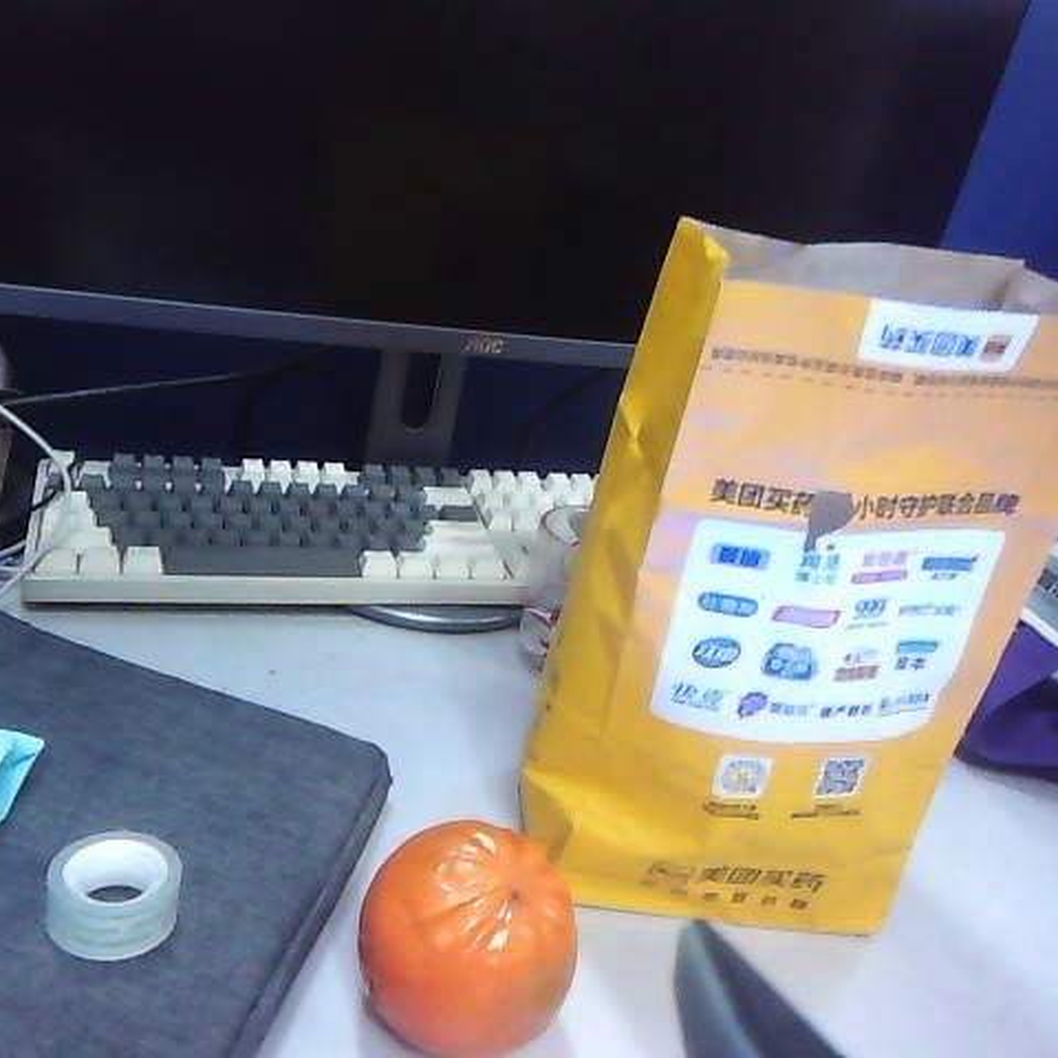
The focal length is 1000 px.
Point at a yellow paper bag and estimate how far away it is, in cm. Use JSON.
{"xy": [801, 598], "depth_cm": 34.5}
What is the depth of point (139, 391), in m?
0.698
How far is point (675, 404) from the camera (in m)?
0.333
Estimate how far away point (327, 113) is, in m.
0.531
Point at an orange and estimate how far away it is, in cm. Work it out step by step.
Pixel: (466, 935)
Edge pixels: (360, 938), (576, 938)
Span in pixels = 576 − 360 = 216 px
Real span ≈ 7.4 cm
Depth = focal length × real span ÷ span in pixels = 1000 × 7.4 ÷ 216 = 34.3 cm
